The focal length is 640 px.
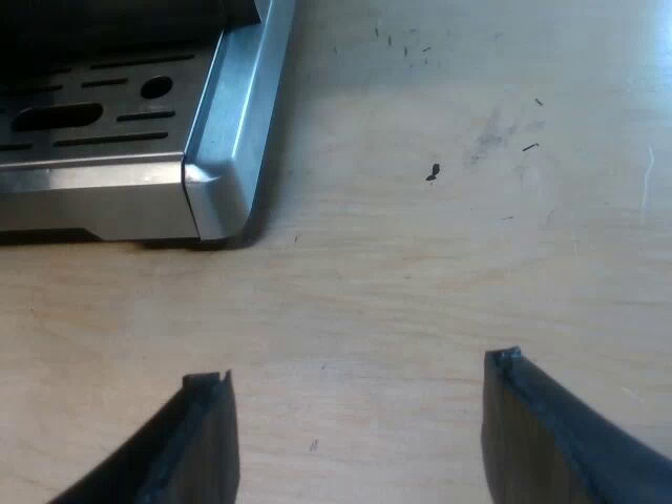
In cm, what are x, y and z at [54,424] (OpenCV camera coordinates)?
(-14.2, 7.9, 31.6)

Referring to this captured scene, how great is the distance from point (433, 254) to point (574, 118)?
123 millimetres

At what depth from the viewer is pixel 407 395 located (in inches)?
11.54

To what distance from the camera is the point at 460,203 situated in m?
0.351

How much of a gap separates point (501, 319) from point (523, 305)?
0.013 metres

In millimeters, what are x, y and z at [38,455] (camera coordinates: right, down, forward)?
(-146, 91, 307)

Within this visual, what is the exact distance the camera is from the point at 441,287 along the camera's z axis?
32.3 cm

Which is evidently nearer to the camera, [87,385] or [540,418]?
[540,418]

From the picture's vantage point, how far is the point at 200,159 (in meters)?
0.327

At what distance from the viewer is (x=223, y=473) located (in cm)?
11.1

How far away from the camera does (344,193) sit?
370 mm

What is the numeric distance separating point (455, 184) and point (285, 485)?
0.184 meters

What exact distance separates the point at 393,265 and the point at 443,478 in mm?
112

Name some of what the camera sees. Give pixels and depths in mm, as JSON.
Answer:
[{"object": "drip tray", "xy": [226, 137], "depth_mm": 336}]

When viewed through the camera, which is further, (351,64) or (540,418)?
(351,64)

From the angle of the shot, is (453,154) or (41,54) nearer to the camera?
(453,154)

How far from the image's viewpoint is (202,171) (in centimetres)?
32.4

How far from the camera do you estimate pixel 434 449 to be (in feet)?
0.907
